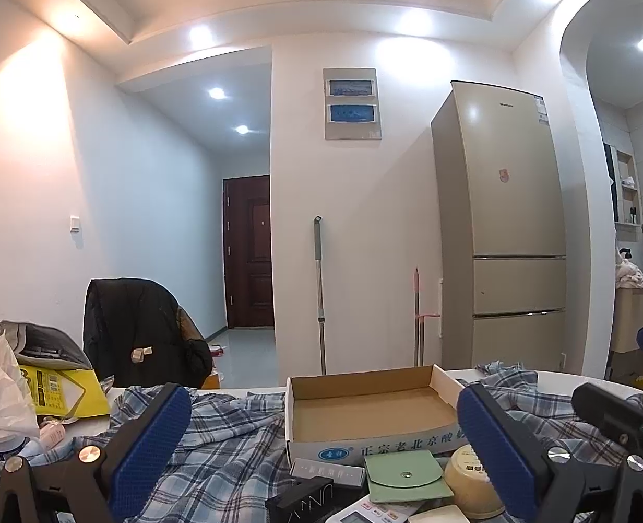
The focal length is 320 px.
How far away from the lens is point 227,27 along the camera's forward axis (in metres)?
1.62

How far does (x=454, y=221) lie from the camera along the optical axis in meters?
1.46

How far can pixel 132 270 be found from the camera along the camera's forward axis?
228.2 centimetres

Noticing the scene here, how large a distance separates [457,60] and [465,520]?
2359 millimetres

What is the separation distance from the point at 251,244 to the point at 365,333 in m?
3.06

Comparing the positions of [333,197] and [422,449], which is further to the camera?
[333,197]

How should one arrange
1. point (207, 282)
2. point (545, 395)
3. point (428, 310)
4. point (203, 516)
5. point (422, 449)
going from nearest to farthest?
point (203, 516) < point (422, 449) < point (545, 395) < point (428, 310) < point (207, 282)

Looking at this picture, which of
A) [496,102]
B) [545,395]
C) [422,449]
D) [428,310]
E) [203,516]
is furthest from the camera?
[428,310]

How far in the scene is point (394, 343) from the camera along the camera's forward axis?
1.71 meters

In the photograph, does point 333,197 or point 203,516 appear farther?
point 333,197

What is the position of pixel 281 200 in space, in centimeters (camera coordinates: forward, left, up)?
(177.7, 22.6, 34.2)

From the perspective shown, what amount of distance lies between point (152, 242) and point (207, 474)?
9.031ft

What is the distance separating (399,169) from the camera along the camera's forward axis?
1.74 m

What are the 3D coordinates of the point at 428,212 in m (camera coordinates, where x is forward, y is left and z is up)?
(1.724, -0.600, 0.281)

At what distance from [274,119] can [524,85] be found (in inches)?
67.96

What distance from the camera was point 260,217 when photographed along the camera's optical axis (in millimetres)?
4444

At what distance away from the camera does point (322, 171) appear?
176.6cm

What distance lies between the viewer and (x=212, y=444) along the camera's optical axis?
0.34m

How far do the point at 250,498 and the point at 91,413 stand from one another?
31.7 cm

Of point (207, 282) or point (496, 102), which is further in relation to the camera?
point (207, 282)

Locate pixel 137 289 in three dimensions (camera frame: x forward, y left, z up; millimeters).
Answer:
(1324, 866, -114)

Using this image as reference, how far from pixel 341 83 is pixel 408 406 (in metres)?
1.85

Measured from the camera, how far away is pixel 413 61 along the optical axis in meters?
1.74
